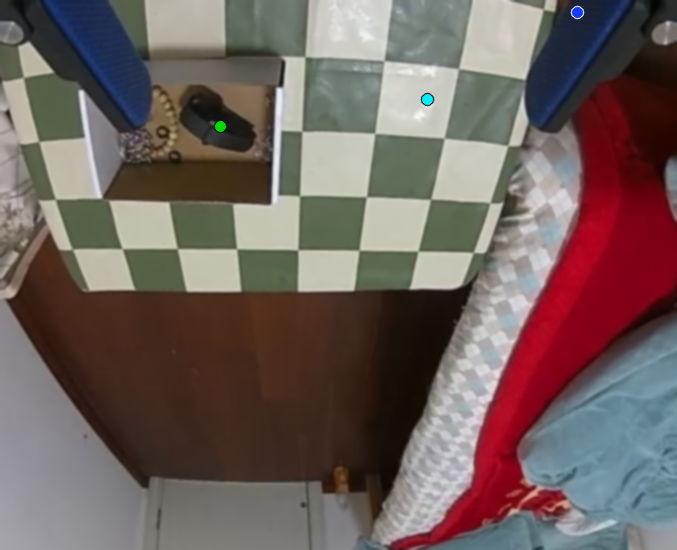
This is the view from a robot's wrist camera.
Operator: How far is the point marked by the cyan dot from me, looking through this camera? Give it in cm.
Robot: 43.3cm
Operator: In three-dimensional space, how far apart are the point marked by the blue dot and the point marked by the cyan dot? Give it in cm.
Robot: 38.2cm
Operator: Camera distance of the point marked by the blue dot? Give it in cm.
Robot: 7.4cm
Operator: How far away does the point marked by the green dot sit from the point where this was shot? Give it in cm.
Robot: 39.5cm
